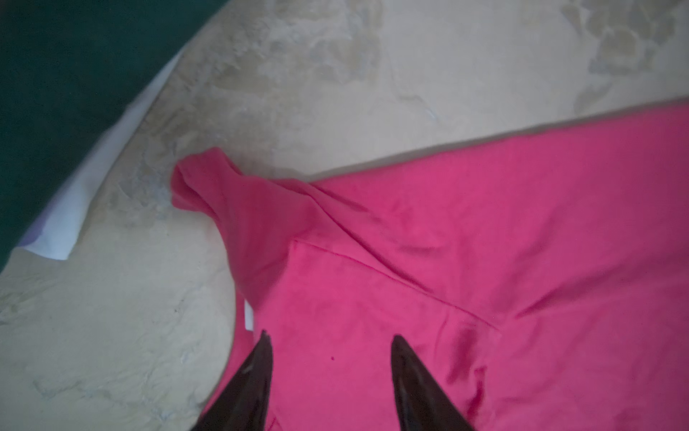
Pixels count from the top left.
<question>How much should the claw move across and up or down to aim at the white t-shirt at pixel (74,208) in m? Positive means right and up.</question>
<answer>(-0.160, 0.020)</answer>
<question>Along the approach direction, how far must the gripper still advance to reach the white t-shirt at pixel (74,208) in m?</question>
<answer>0.075</answer>
<question>So is the white neck label at pixel (248,317) left of the fingers, or right of them?</question>
<answer>left</answer>
<question>In gripper-forward terms, how far away is the white neck label at pixel (248,317) from the tips in m?</question>
<answer>0.065</answer>
